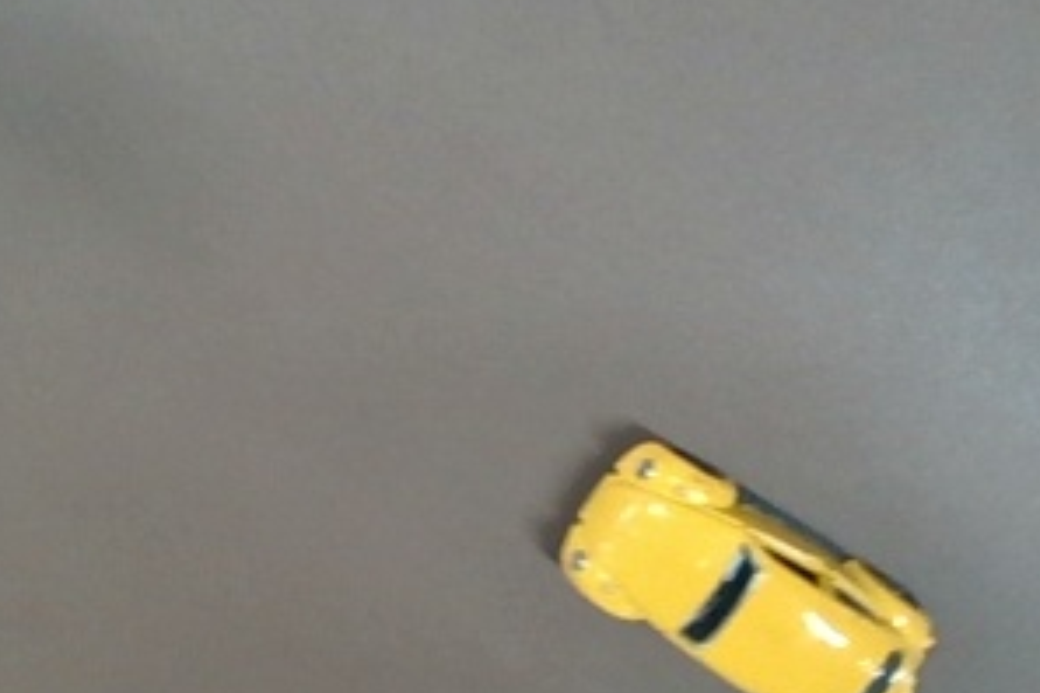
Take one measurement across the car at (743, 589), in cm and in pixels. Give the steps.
True span ≈ 10.3 cm
Edge pixels: (587, 497), (912, 689)
Span in the image = √((912 − 587)² + (689 − 497)²) = 377 px
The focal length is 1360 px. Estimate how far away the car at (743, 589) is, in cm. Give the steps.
Distance from the camera = focal length × true span ÷ span in the image = 1360 × 10.3 ÷ 377 = 37.2 cm
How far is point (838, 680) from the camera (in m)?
0.356
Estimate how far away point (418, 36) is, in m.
0.352
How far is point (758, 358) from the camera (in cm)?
37.4
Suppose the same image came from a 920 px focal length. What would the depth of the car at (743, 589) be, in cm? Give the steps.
Distance from the camera = focal length × true span ÷ span in the image = 920 × 10.3 ÷ 377 = 25.1 cm
